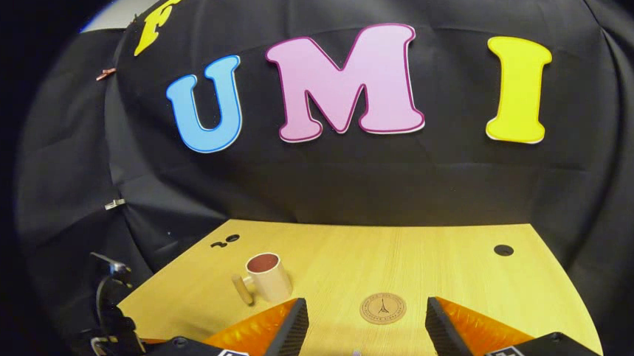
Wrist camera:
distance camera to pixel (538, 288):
11 in.
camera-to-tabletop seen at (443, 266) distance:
17 in.
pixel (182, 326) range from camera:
14 in.
